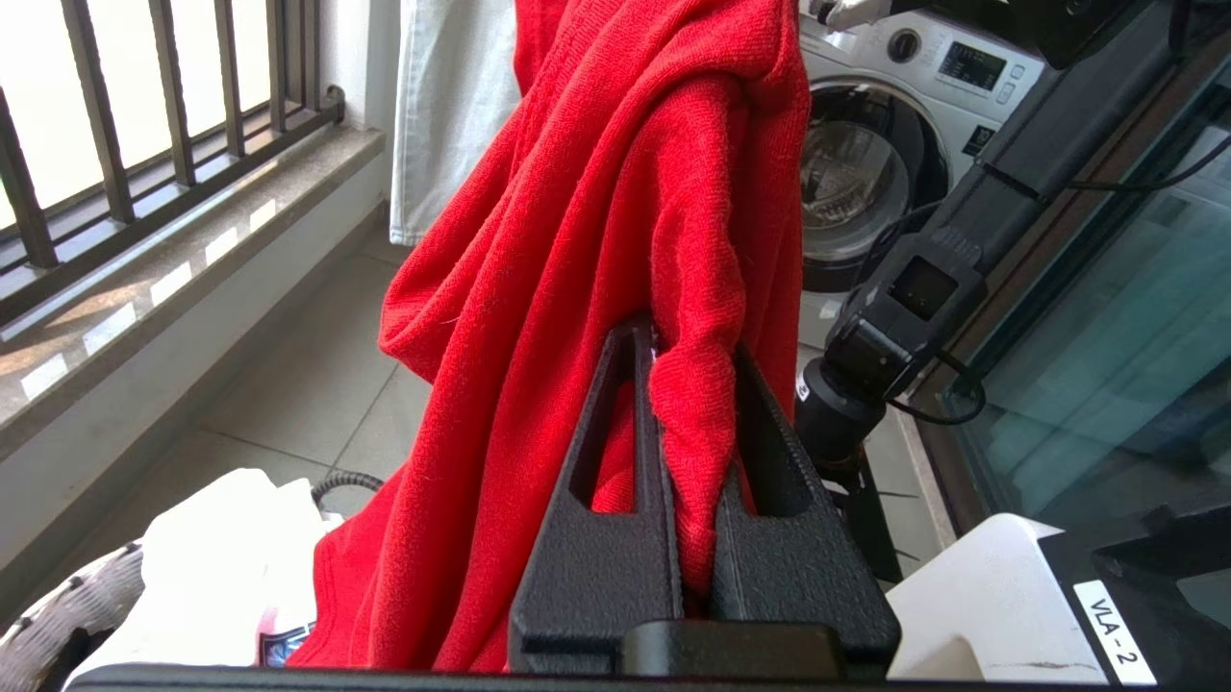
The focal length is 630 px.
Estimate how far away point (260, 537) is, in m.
0.566
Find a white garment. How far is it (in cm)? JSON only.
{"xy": [228, 594], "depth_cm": 53.2}
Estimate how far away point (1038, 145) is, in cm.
45.3
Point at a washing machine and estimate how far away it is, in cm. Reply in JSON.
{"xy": [920, 83], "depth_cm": 138.6}
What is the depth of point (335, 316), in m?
1.359
